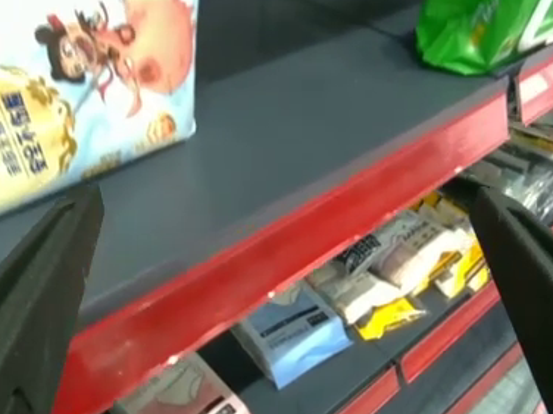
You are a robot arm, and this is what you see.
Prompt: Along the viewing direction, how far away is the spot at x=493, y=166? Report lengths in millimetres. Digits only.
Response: 879

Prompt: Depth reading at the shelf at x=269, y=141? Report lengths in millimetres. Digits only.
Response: 313

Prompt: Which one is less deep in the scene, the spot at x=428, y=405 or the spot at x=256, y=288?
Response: spot at x=256, y=288

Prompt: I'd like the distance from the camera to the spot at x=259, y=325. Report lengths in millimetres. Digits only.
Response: 634

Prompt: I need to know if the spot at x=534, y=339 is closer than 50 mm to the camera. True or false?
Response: False.

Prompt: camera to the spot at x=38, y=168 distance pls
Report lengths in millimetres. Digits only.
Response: 249

